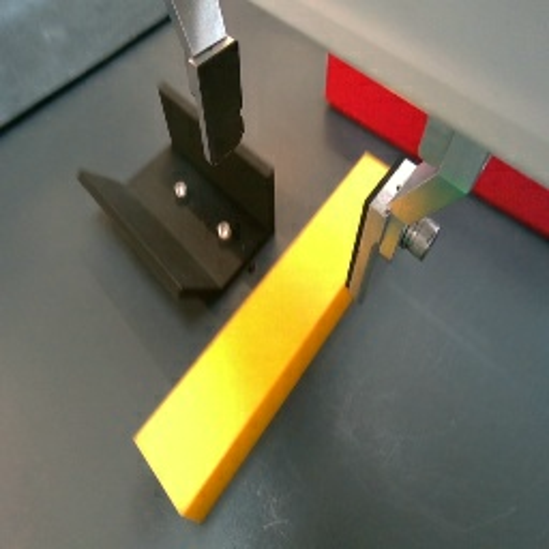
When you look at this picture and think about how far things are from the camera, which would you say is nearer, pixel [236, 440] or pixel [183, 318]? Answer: Pixel [236, 440]
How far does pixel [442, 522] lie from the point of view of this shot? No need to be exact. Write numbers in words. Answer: One hundred seventy-three millimetres
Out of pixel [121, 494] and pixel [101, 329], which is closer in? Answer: Pixel [121, 494]
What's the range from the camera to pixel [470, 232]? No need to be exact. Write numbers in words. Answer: Two hundred fifty millimetres
